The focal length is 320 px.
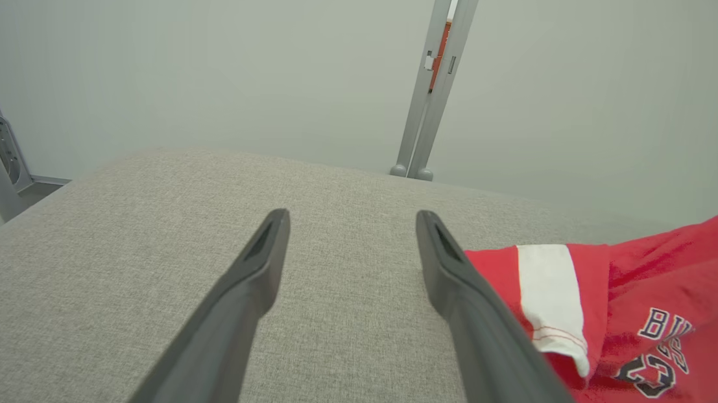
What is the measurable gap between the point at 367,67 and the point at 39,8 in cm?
70.0

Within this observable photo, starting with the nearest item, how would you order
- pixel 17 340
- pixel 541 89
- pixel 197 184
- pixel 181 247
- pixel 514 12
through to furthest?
pixel 17 340, pixel 181 247, pixel 197 184, pixel 514 12, pixel 541 89

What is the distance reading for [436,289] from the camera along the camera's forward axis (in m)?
0.086

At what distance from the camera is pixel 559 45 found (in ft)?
2.152

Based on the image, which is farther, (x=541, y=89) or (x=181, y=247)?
(x=541, y=89)

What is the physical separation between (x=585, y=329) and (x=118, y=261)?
1.128 feet

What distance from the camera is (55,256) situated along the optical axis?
0.244m

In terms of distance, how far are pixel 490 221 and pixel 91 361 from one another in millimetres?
390

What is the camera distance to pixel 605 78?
2.260ft

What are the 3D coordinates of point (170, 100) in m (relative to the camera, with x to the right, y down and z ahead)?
(-0.435, -0.234, 0.706)

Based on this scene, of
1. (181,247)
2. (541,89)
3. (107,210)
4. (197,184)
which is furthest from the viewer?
(541,89)

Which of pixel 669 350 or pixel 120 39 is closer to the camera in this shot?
pixel 669 350

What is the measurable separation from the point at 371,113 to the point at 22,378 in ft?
2.241

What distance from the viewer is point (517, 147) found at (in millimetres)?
774

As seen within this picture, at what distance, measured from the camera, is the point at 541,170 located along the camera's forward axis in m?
0.806

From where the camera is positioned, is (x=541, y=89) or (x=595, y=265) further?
(x=541, y=89)

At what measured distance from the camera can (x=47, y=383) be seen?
0.168 m

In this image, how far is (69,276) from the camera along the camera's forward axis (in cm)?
23.0

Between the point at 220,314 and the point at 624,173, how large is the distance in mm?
1025

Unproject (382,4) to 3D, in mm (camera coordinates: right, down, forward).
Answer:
(45, -386, 618)

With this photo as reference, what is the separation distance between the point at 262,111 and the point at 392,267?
1.881ft

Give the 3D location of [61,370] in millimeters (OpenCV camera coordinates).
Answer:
(-182, 104, 175)

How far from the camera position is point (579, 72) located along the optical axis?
2.240 feet
